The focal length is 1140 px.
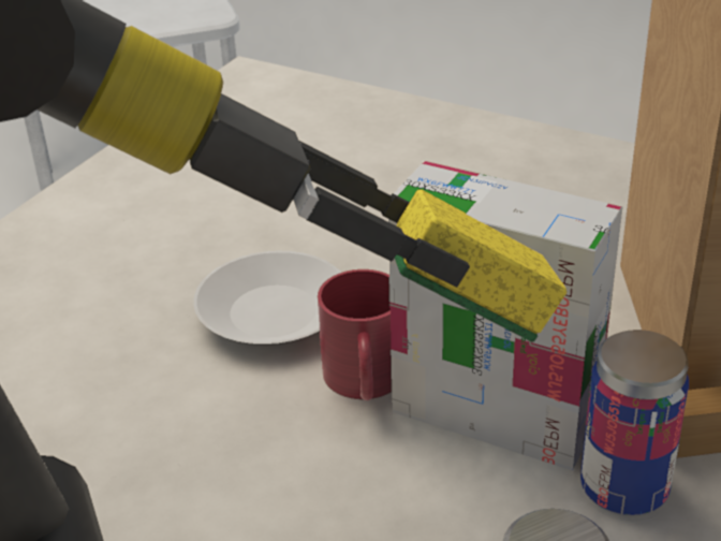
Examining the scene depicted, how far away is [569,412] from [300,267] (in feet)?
1.13

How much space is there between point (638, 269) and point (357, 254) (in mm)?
281

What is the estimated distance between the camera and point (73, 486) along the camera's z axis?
73.2 centimetres

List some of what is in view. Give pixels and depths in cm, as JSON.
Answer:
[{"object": "plate", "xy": [263, 296], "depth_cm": 108.6}, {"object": "box", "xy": [488, 361], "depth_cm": 87.0}, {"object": "mug", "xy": [356, 337], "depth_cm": 92.9}, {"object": "block", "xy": [710, 422], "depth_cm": 87.9}]

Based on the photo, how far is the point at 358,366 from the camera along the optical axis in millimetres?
947

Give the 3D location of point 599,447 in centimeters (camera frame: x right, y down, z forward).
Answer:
(17.4, 12.9, 82.4)

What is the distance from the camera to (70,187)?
1.27 m

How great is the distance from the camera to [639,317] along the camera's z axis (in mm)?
1037

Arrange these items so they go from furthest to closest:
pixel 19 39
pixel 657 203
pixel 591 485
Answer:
pixel 657 203 > pixel 591 485 > pixel 19 39

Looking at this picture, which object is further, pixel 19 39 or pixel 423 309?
pixel 423 309

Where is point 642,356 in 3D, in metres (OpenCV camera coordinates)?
(0.199, 0.061, 0.797)

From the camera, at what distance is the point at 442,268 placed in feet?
2.20

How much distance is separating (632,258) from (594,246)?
0.30 meters

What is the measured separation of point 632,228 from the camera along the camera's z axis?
1055 millimetres

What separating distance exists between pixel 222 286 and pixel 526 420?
1.130 feet

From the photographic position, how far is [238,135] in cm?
62.8

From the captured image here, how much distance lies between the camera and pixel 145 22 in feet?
7.07

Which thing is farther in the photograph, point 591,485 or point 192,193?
point 192,193
